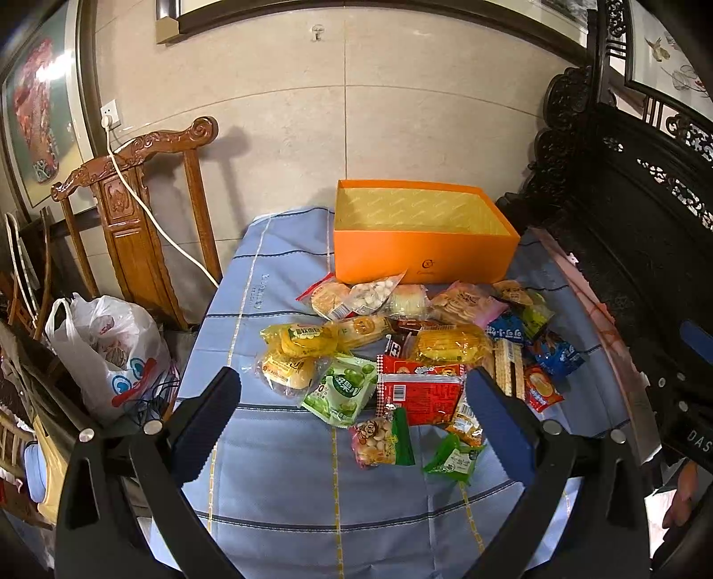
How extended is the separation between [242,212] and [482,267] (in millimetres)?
604

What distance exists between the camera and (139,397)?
480 mm

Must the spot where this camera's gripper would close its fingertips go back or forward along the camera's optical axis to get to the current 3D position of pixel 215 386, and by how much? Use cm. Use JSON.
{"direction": "back", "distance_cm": 4.5}

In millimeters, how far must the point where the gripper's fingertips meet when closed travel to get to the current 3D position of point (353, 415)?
195

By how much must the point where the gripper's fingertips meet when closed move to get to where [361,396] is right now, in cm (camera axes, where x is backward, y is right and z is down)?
(-18.4, 1.0, 8.7)

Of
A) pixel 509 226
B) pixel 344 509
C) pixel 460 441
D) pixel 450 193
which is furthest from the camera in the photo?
pixel 450 193

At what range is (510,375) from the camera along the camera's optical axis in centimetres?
31.1

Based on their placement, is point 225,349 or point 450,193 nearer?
point 225,349

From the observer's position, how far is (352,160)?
591mm

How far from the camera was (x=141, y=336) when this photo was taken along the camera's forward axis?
51.0cm

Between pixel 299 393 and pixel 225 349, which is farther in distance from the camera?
pixel 225 349

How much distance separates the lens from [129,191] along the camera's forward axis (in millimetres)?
425

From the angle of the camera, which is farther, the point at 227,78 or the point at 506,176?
the point at 506,176

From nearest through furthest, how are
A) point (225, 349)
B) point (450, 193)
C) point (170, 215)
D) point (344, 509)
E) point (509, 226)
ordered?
1. point (344, 509)
2. point (225, 349)
3. point (509, 226)
4. point (450, 193)
5. point (170, 215)

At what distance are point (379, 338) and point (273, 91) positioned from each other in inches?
21.82

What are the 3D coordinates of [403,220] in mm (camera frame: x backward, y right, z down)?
(-632, 119, -177)

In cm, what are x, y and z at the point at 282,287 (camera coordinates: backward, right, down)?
(-48.8, -12.9, -1.2)

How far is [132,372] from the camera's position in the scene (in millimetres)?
455

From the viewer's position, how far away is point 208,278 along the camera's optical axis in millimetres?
846

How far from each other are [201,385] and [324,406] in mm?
192

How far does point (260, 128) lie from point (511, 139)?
0.61m

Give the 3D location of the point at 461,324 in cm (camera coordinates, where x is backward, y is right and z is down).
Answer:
(-33.8, 14.2, 4.0)

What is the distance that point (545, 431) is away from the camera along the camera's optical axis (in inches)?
2.37

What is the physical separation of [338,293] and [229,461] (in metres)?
0.31

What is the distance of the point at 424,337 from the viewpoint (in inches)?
12.81

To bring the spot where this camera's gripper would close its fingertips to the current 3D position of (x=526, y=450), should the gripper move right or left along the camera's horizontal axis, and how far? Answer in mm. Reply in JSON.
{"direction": "right", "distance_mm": 50}

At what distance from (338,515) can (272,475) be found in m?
0.09
